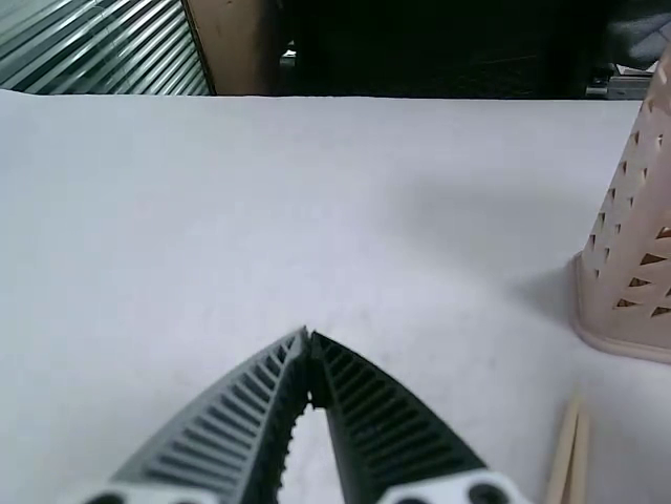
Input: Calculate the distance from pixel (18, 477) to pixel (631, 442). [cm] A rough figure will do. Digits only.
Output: 30
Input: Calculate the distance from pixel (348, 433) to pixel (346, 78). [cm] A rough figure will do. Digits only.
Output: 72
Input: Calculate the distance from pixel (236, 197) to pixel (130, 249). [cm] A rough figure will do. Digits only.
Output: 9
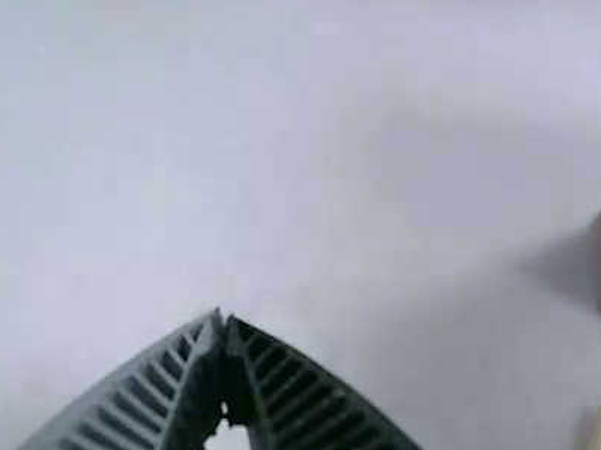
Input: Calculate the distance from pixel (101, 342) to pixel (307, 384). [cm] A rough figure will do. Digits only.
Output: 19
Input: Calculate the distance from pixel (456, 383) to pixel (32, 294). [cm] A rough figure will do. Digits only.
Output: 19
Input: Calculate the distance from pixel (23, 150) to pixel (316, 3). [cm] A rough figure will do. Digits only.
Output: 21
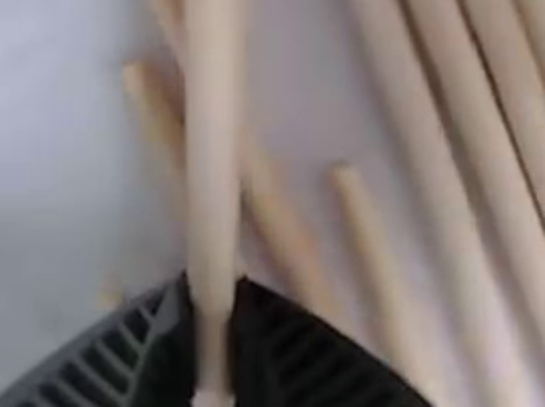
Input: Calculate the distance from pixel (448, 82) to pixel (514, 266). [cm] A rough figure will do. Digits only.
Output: 3
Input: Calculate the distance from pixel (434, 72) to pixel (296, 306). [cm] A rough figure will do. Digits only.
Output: 4
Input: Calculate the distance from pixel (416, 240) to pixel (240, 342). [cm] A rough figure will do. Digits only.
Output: 4
